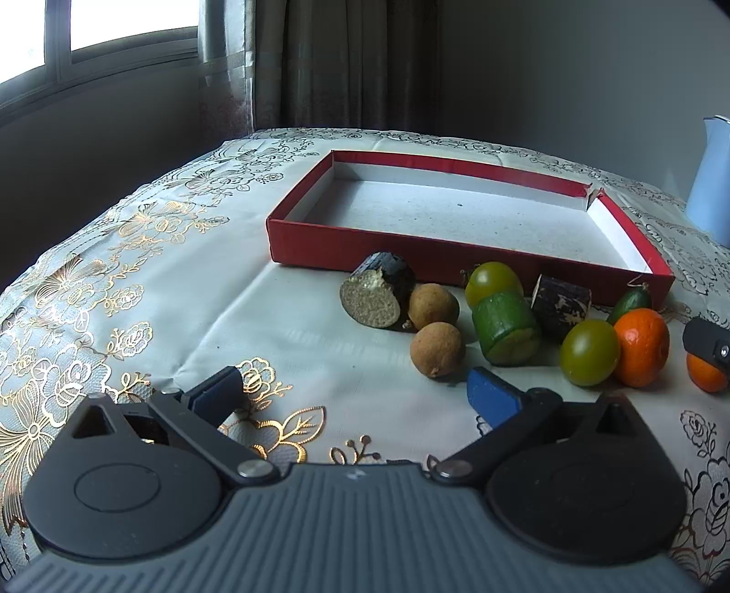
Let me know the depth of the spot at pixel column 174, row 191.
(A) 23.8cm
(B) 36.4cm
(B)
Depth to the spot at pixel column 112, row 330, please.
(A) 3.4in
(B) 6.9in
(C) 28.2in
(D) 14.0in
(B)
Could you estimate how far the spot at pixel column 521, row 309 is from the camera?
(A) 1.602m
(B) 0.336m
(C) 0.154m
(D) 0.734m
(C)
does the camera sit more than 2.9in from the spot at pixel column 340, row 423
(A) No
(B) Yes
(B)
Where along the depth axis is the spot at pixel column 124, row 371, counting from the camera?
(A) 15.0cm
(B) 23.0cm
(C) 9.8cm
(A)
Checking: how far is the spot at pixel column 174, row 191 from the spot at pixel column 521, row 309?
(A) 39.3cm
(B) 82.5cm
(A)
